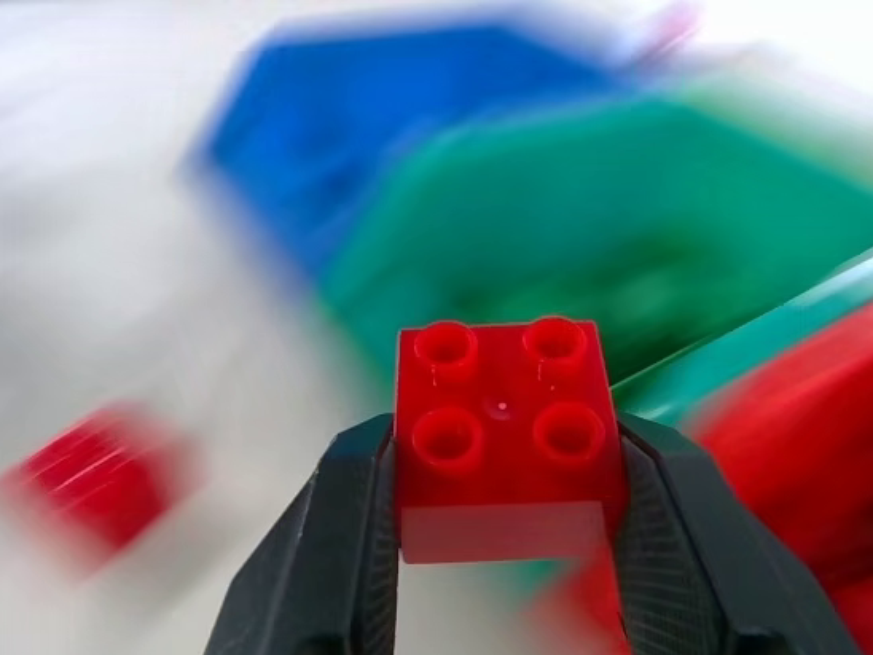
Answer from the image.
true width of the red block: 31 millimeters
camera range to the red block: 88 millimeters
